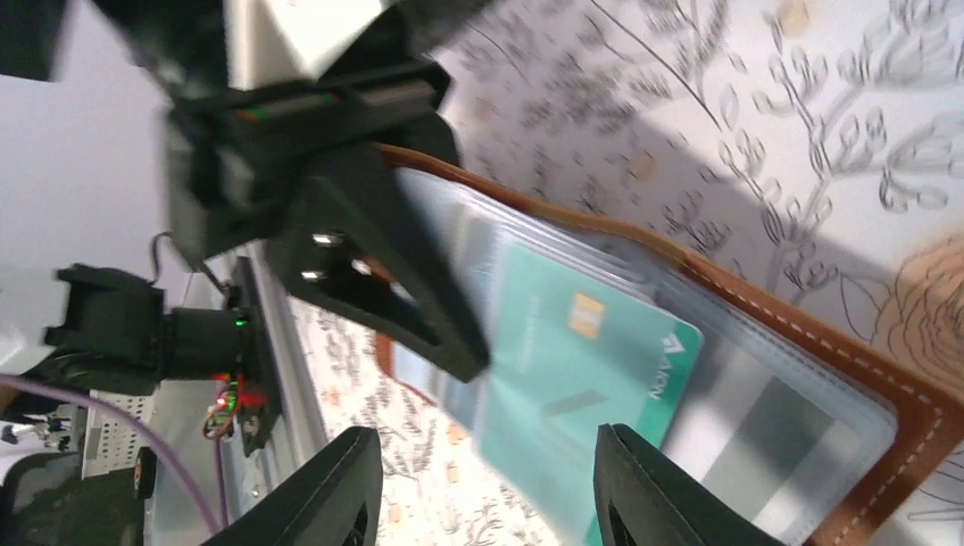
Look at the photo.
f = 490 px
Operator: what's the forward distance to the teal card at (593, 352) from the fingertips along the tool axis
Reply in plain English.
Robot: The remaining forward travel before the fingers are even with the teal card at (593, 352) is 3.2 centimetres.
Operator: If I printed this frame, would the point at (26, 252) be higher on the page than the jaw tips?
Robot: Yes.
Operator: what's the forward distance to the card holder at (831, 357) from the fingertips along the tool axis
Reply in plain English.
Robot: The remaining forward travel before the fingers are even with the card holder at (831, 357) is 0.8 centimetres.
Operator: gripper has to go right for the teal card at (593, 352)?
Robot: Yes.
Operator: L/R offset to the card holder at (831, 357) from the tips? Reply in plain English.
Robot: Centering the tool tip on the card holder at (831, 357) calls for a sideways translation of 6.5 centimetres right.
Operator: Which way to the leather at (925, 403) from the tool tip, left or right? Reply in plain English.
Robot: Measured against the claw, the leather at (925, 403) lies right.
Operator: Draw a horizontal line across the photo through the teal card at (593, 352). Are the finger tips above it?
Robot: No.
